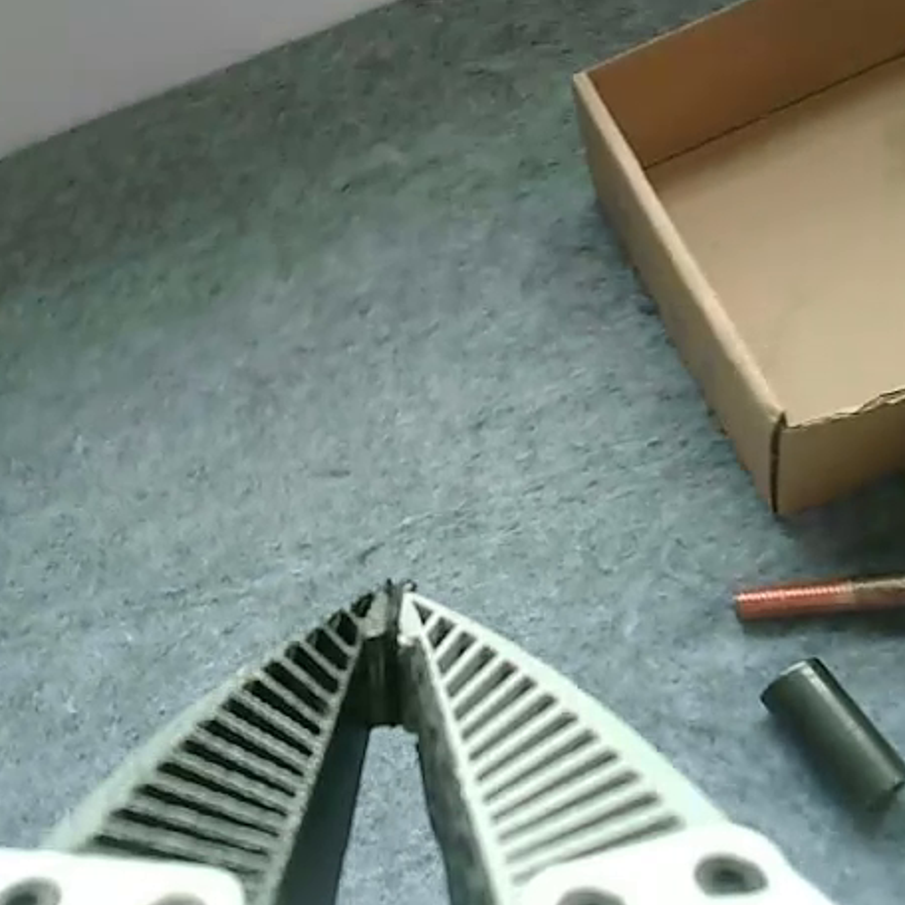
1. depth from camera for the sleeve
8.3 inches
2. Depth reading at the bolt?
8.9 inches
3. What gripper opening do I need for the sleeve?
0.6 inches
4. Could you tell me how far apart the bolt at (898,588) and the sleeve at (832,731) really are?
1.6 inches
